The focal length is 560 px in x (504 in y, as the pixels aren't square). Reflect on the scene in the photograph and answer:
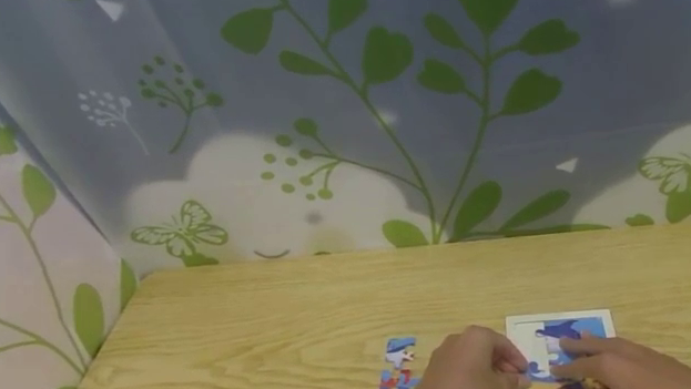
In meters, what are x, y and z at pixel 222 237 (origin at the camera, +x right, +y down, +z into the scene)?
(-0.147, 0.059, 0.740)

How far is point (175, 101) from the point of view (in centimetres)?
61.1

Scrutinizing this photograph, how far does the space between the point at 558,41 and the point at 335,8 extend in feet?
0.664

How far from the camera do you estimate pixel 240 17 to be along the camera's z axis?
53.1 cm

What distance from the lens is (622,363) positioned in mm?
411

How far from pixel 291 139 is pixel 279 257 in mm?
199

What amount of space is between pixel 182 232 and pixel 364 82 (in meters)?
0.336

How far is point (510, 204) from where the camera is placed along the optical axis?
0.629 m

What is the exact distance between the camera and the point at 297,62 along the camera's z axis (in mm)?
551

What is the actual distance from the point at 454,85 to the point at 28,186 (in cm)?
46.1

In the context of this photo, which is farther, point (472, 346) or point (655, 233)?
point (655, 233)

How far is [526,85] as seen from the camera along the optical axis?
20.48 inches

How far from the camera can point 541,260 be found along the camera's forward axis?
2.032 feet

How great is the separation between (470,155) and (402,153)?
0.074 meters

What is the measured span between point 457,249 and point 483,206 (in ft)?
0.242

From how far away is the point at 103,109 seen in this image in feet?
2.080

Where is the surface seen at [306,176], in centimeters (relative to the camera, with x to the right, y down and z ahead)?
(-4.1, -2.3, 65.0)

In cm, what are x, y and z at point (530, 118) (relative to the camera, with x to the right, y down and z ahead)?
(18.8, -8.7, 54.9)

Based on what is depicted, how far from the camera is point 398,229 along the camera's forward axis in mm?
682
